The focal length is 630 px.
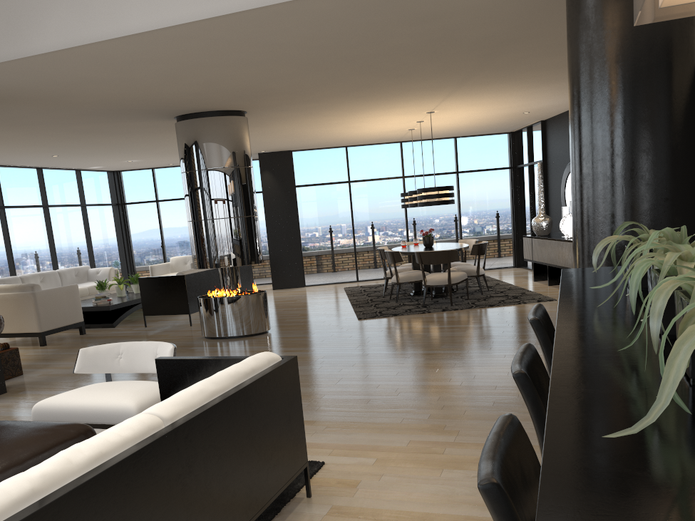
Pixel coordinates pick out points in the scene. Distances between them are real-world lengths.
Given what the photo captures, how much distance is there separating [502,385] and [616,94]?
7.35ft

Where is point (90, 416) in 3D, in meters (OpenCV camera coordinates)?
(-1.53, 0.93, 3.70)

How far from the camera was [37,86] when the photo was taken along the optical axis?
567 centimetres

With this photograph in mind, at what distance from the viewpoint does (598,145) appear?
3.80m

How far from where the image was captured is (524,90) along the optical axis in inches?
319

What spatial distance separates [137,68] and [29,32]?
861mm

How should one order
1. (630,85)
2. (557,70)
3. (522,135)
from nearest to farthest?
(630,85) → (557,70) → (522,135)

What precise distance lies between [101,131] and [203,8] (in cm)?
473

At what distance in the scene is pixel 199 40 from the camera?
4.73 metres

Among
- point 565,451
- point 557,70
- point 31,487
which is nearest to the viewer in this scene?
point 565,451

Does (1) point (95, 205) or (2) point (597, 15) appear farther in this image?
(1) point (95, 205)

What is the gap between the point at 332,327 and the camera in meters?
8.00

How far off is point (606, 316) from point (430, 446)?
2142 millimetres

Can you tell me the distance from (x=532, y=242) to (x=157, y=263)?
8095 mm

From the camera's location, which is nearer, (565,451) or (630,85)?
(565,451)

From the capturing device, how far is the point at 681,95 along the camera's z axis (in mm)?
3825

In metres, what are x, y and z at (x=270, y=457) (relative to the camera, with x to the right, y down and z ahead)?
(-0.35, 0.88, 2.75)

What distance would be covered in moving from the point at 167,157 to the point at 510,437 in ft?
38.5

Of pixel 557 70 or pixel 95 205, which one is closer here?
pixel 557 70

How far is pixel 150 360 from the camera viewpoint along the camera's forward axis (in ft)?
13.9

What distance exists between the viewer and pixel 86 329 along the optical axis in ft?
31.7

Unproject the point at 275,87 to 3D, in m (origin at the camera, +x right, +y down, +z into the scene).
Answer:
(-0.73, -1.74, 6.58)

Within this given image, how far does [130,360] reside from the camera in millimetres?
4288
